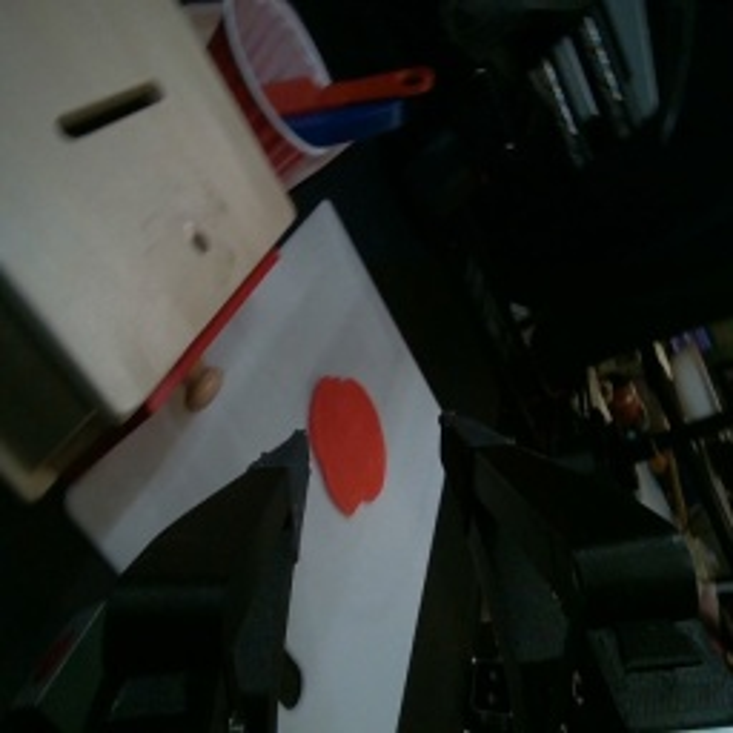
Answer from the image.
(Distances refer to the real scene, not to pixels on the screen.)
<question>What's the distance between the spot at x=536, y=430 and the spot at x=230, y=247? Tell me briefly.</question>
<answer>~64.5 centimeters</answer>
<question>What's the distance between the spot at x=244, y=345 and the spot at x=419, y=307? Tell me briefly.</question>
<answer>~27.7 centimeters</answer>
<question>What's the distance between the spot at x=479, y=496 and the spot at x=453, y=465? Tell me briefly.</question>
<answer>~1.8 centimeters</answer>
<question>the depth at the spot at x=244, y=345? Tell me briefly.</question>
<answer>Roughly 32.2 centimeters.</answer>
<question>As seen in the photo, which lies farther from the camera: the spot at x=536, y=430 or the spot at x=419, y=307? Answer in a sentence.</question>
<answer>The spot at x=536, y=430 is farther.</answer>
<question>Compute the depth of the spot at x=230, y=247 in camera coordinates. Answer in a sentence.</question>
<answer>I'd say 19.8 centimeters.</answer>
